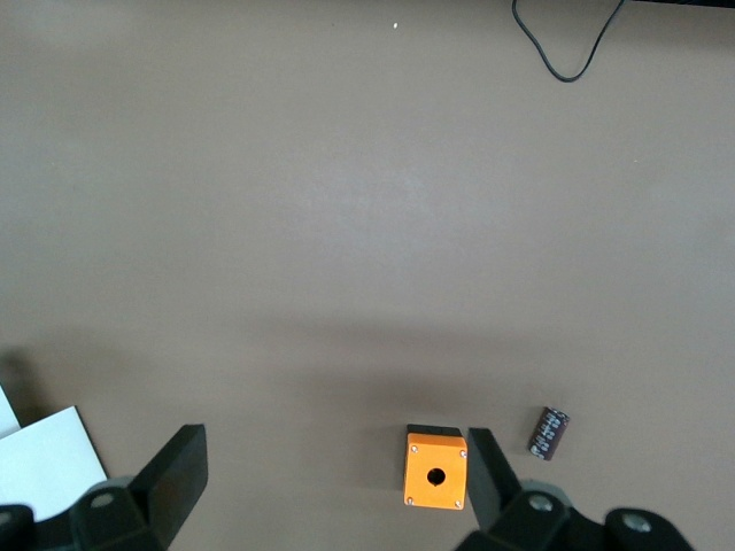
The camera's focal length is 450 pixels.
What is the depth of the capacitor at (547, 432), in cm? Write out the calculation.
Real span: about 6.5 cm
Opposite edges: (537, 455), (558, 410)
Span in pixels = sqrt((558 - 537)^2 + (455 - 410)^2) = 50 px
Depth = focal length * real span / span in pixels = 450 * 6.5 / 50 = 58.5 cm
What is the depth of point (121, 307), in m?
0.600
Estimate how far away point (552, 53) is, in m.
0.559
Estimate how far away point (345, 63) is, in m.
0.570
